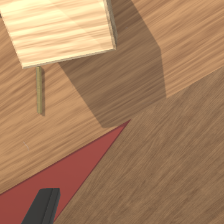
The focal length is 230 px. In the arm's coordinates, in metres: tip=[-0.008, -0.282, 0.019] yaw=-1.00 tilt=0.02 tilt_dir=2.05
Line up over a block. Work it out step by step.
Block: pixel (58, 29)
Spot straight below the gripper: (132, 90)
Offset right in the picture ≈ -0.042 m
Offset up in the picture ≈ 0.055 m
Picture right, in the arm's axes = (cos(yaw), sin(yaw)) = (cos(-1.00), sin(-1.00)) = (0.540, -0.841)
Picture up, in the arm's axes = (-sin(yaw), cos(yaw)) = (0.841, 0.540)
Move = offset right × picture right + offset up × picture up = -0.042 × (0.540, -0.841) + 0.055 × (0.841, 0.540) = (0.024, 0.065) m
Goal = tip + move = (-0.008, -0.282) + (0.024, 0.065) = (0.016, -0.217) m
Distance to move = √(0.024² + 0.065²) = 0.069 m
Lined up already (within 0.02 m)? 0.069 ≥ 0.02, so no
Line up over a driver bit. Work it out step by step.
Driver bit: pixel (38, 89)
Spot straight below the gripper: (132, 90)
Offset right in the picture ≈ -0.076 m
Offset up in the picture ≈ 0.004 m
Picture right, in the arm's axes = (cos(yaw), sin(yaw)) = (cos(-1.00), sin(-1.00)) = (0.540, -0.841)
Picture up, in the arm's axes = (-sin(yaw), cos(yaw)) = (0.841, 0.540)
Move = offset right × picture right + offset up × picture up = -0.076 × (0.540, -0.841) + 0.004 × (0.841, 0.540) = (-0.038, 0.066) m
Goal = tip + move = (-0.008, -0.282) + (-0.038, 0.066) = (-0.046, -0.216) m
Distance to move = √((-0.038)² + 0.066²) = 0.076 m
Lined up already (within 0.02 m)? 0.076 ≥ 0.02, so no
